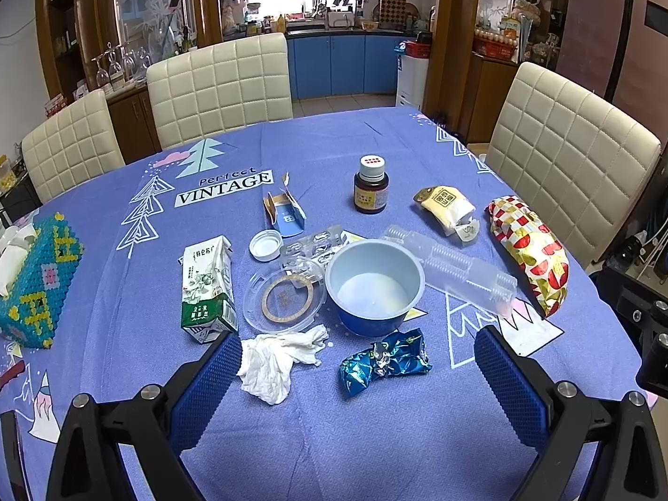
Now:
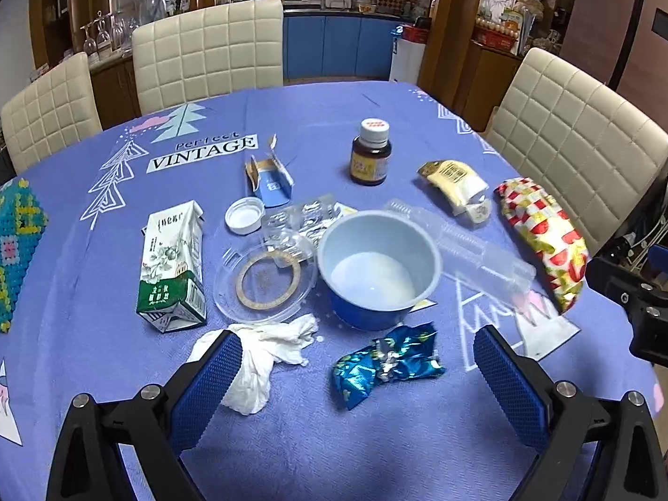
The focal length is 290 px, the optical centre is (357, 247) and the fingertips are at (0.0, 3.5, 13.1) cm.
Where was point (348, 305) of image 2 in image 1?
[351, 317]
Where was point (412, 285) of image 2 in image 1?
[407, 298]
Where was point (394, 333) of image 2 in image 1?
[389, 338]
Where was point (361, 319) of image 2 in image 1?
[364, 328]
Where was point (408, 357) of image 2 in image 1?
[399, 356]
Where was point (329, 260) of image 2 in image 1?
[335, 281]
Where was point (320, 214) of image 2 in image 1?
[329, 242]
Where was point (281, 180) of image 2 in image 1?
[295, 213]
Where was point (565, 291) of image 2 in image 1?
[546, 298]
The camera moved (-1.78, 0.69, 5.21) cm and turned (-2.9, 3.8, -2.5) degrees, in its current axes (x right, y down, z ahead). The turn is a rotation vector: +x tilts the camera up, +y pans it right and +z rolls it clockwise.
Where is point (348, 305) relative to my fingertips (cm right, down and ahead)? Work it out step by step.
Match in image 1: (351, 317)
Lens distortion: small
Without the rotation = (351, 317) rotated by (2.9, -3.8, 2.5) degrees = (329, 301)
Shift in x = 329 - 348 = -19 px
Pixels from centre = 329 - 357 = -28 px
Depth = (focal length × move right - pixels from centre × move ahead) / shift = (290 × (-1.78) - (-28) × 5.21) / (-19) = (-516.2 - (-145.88)) / (-19) = -370.32 / (-19) = 19.5 cm
Right of the camera = (x - centre x) × depth / focal length = (348 - 357) × 19.5 / 290 = -0.6 cm
Down from the camera = (y - centre y) × depth / focal length = (305 - 247) × 19.5 / 290 = 3.9 cm
Offset = (right, down, depth) - fingertips = (-0.6, 3.9, 19.5) - (0.0, 3.5, 13.1) = (-0.6, 0.4, 6.4) cm
Between the fingers? no
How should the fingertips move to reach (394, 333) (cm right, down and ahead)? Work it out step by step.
Match in image 1: (389, 338)
Lens distortion: small
Without the rotation = (389, 338) rotated by (2.9, -3.8, 2.5) degrees = (366, 323)
Shift in x = 366 - 394 = -28 px
Pixels from centre = 366 - 357 = 9 px
Depth = (focal length × move right - pixels from centre × move ahead) / shift = (290 × (-1.78) - 9 × 5.21) / (-28) = (-516.2 - 46.89) / (-28) = -563.09 / (-28) = 20.1 cm
Right of the camera ≈ 2.7 cm
Down from the camera ≈ 6.2 cm
Offset = (right, down, depth) - fingertips = (2.7, 6.2, 20.1) - (0.0, 3.5, 13.1) = (2.7, 2.7, 7.0) cm
Between the fingers? no
